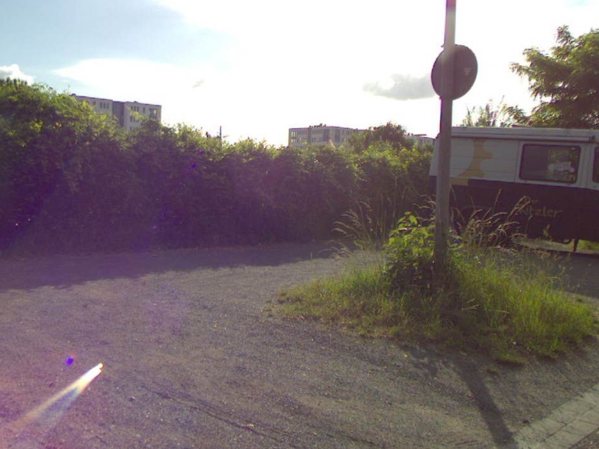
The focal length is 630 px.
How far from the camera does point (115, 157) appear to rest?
1020cm

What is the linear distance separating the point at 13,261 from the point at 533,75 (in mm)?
14590

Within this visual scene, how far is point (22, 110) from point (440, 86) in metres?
6.22

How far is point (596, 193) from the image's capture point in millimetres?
14530

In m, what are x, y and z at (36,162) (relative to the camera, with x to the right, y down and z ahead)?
(-3.97, -0.90, 9.06)

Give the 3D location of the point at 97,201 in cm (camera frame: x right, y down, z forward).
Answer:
(-326, -35, 989)

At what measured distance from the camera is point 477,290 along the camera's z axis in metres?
6.96

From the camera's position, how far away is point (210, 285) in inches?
298

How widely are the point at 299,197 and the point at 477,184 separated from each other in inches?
172

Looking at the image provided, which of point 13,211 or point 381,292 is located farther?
point 13,211

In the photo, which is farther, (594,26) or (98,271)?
(594,26)

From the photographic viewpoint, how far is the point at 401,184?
17.4 m

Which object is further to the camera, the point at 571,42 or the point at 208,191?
the point at 571,42

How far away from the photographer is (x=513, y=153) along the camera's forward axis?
15.5 m

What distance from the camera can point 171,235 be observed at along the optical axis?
433 inches

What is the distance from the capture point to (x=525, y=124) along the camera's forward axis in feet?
52.4

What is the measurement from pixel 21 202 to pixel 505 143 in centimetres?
1106

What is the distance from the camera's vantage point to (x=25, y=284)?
6733 mm

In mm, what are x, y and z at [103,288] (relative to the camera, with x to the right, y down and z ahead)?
(-2179, 697, 6855)

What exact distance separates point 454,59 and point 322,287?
9.26 ft

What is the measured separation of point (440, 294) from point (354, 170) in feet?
29.4

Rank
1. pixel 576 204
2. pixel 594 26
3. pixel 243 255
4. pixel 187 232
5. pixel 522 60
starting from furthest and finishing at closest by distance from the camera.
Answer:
pixel 594 26 > pixel 522 60 > pixel 576 204 > pixel 187 232 > pixel 243 255

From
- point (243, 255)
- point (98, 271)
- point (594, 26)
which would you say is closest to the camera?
point (98, 271)
